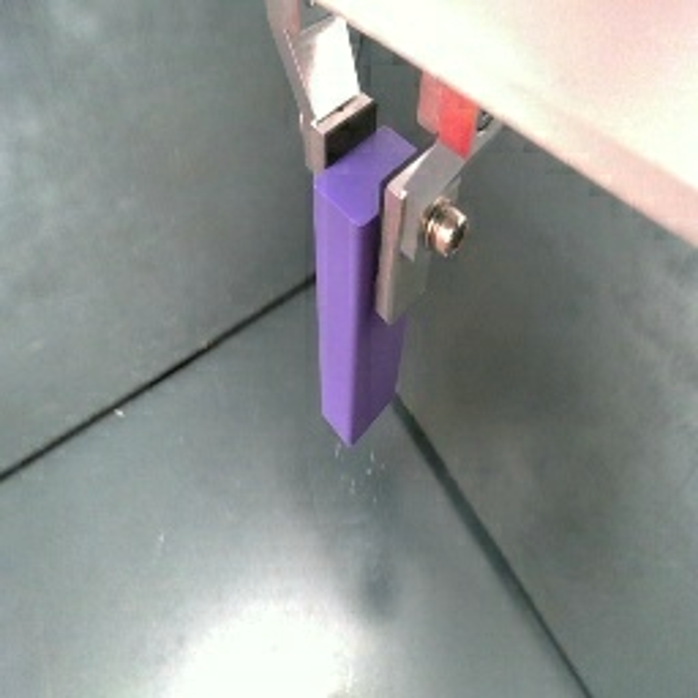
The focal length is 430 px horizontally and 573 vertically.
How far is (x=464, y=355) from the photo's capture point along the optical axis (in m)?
0.273

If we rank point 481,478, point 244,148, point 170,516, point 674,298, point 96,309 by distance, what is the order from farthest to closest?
1. point 244,148
2. point 96,309
3. point 170,516
4. point 481,478
5. point 674,298

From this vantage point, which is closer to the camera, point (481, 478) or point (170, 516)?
point (481, 478)

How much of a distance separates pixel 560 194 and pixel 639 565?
0.500 feet

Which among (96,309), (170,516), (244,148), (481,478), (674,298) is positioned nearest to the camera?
(674,298)

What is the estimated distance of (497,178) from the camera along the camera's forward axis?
267 mm

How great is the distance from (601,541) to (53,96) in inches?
15.27

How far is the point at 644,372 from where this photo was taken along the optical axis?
0.213m

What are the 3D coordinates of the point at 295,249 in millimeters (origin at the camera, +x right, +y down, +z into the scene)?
(-37, -64, 354)

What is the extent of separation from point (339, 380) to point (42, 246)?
0.235 metres

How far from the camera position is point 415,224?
0.117 meters

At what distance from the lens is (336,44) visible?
0.129 m

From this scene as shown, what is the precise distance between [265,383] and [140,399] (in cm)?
9.7

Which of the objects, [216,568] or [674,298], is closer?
[674,298]

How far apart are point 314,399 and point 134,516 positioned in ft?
0.446

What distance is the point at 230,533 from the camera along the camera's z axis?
27.7 centimetres

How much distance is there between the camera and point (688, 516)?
200 millimetres

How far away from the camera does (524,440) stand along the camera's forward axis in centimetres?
24.7

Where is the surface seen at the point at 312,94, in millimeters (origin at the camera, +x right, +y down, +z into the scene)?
(-9, -59, 129)

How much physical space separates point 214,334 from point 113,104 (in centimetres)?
13.8

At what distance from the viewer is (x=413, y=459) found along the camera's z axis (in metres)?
0.293

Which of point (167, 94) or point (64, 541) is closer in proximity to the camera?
point (64, 541)

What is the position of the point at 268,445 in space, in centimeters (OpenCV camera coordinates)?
(-5.1, 5.0, 30.3)
